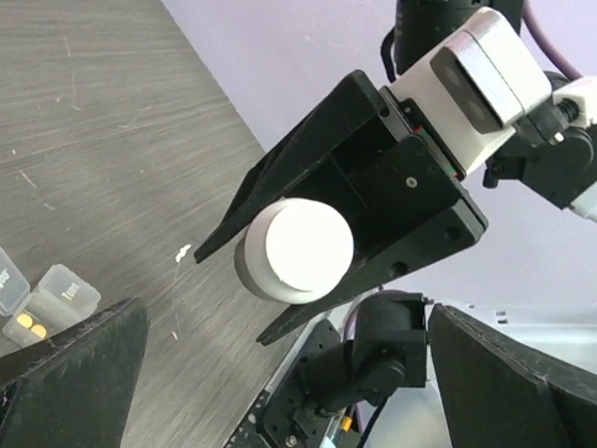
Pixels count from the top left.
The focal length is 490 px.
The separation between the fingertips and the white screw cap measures 7 cm.
